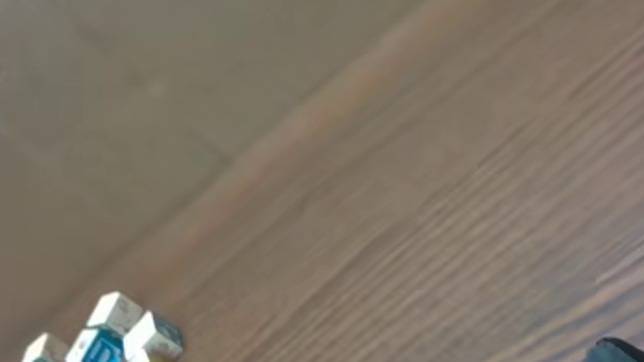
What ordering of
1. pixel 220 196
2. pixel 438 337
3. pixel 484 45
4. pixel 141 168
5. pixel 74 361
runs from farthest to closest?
pixel 141 168 → pixel 220 196 → pixel 74 361 → pixel 484 45 → pixel 438 337

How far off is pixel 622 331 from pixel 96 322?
416 mm

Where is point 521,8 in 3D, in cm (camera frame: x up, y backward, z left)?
(12.7, -44.0, -14.6)

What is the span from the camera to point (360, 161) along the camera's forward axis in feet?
1.49

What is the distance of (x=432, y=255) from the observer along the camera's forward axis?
337 mm

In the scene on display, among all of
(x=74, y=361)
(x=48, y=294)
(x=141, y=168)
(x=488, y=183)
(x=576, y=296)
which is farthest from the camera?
(x=48, y=294)

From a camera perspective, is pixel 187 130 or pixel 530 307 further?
pixel 187 130

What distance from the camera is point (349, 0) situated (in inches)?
21.94

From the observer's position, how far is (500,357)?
0.880 ft

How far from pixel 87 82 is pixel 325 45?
0.766 ft

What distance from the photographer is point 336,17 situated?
564 mm

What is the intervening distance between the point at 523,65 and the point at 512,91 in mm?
24

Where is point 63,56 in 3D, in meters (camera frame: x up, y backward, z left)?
(0.118, -0.549, 0.244)

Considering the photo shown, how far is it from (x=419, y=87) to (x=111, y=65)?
295mm

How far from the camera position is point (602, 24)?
36.6 cm

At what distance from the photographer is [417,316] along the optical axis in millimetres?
315

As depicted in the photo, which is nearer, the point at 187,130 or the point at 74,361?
the point at 74,361

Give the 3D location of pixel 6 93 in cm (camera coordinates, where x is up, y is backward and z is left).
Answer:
(8.5, -56.0, 30.5)

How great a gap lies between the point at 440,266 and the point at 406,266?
0.02m

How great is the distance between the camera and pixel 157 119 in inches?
23.39

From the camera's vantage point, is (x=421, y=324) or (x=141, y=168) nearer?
(x=421, y=324)

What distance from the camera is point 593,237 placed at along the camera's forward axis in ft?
0.90

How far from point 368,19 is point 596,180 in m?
0.33
